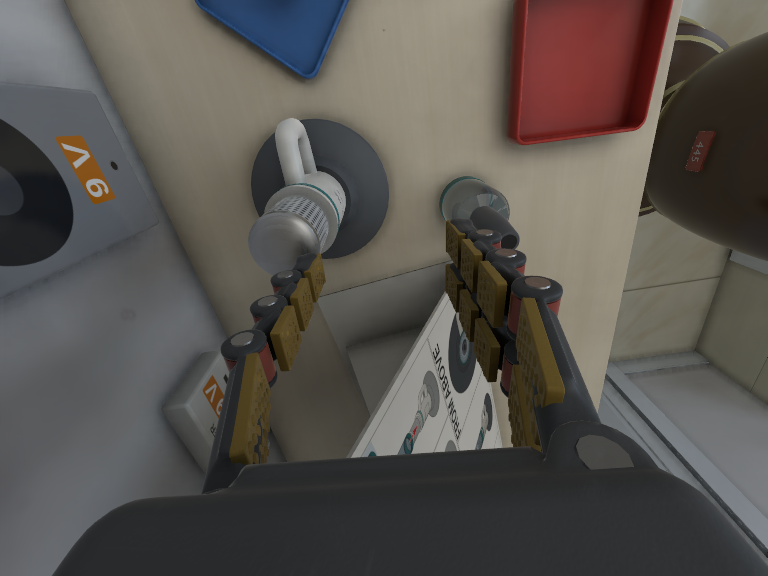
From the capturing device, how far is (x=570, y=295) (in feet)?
1.36

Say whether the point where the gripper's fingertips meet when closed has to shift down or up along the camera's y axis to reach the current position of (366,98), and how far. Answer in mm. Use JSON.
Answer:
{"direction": "up", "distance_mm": 175}

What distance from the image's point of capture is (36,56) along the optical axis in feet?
0.79

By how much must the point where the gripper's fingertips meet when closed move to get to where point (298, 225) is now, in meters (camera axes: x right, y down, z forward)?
(-0.051, -0.031, 0.023)

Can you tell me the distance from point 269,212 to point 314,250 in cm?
3.5

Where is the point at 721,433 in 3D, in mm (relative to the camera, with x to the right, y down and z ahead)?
(1201, 518, 1141)

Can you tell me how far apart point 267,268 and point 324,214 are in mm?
60

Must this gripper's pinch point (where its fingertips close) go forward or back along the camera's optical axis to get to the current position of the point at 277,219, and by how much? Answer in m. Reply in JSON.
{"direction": "forward", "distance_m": 0.020}

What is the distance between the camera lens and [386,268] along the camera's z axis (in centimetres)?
39.0

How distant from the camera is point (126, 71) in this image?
292 mm

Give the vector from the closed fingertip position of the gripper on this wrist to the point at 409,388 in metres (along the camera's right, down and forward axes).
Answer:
(0.020, 0.087, 0.089)

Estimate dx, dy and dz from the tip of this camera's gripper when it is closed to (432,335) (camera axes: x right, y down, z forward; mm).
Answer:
(44, 50, 127)

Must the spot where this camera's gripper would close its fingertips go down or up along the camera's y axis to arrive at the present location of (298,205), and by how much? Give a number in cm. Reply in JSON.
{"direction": "up", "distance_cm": 4.8}

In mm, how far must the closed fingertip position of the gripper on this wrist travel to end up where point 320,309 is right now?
262

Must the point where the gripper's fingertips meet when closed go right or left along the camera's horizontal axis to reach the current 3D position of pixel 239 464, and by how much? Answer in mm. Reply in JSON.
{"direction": "left", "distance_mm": 33}

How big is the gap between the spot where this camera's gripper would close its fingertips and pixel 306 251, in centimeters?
5.9

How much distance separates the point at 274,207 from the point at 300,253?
0.117ft

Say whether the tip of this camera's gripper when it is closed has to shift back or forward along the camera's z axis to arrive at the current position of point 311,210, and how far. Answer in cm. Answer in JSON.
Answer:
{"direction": "forward", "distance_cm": 4.7}

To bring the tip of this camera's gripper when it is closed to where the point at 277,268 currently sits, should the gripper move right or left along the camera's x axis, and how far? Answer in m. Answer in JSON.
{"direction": "left", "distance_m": 0.068}

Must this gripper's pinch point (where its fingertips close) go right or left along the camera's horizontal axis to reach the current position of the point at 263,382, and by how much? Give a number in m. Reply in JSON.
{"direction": "left", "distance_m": 0.039}
